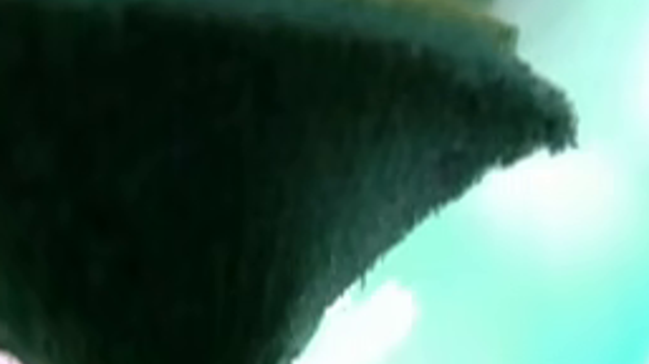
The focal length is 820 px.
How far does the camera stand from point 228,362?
77 millimetres

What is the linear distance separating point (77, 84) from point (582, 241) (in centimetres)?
7.1

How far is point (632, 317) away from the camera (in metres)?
0.121

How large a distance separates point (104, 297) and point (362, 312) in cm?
4.3

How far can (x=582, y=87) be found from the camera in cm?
10.1

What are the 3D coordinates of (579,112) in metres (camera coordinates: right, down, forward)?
(0.029, -0.008, 0.103)

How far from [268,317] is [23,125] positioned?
0.093 feet

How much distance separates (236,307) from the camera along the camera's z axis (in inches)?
2.92

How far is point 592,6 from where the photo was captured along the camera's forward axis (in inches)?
3.80

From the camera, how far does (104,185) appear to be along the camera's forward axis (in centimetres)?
7.1

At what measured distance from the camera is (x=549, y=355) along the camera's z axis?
121mm

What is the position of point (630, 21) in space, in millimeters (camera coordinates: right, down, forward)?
(34, -18, 99)

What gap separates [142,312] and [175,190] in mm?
13

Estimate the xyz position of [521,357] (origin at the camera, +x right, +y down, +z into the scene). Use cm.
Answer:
(2.6, 2.4, 12.0)

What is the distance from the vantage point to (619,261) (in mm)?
115

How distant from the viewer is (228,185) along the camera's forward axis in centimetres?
6.9

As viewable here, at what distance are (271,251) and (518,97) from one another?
40mm
